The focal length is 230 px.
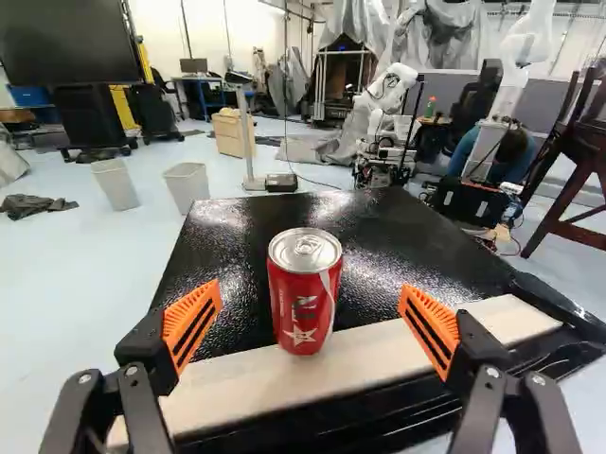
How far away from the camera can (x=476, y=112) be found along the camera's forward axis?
1978 millimetres

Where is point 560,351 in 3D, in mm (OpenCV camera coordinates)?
(256, 118, 224)

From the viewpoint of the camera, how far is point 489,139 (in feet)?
4.00

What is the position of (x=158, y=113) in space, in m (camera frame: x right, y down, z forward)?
(-2.655, -2.133, 3.887)

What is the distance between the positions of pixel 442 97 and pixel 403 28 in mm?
1008

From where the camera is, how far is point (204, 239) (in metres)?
0.36

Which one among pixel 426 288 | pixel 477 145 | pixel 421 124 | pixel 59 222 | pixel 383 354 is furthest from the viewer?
pixel 421 124

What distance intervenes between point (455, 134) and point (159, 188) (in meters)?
3.14

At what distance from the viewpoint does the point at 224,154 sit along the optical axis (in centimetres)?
360.0

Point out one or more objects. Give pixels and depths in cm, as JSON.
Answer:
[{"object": "floor", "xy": [58, 255], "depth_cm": 145.2}, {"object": "pale strip", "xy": [236, 382], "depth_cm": 19.4}, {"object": "drink can", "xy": [293, 307], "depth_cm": 17.5}, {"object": "wooden box", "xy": [230, 131], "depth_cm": 324.2}]

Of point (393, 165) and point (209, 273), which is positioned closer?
point (209, 273)

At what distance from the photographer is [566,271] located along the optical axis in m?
1.51

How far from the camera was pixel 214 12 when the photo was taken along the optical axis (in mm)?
5756

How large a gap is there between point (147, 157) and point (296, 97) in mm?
5715

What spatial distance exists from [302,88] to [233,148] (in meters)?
5.35

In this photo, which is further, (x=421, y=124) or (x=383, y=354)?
(x=421, y=124)

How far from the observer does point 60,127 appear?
12.656 ft

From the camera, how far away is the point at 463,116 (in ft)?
7.03
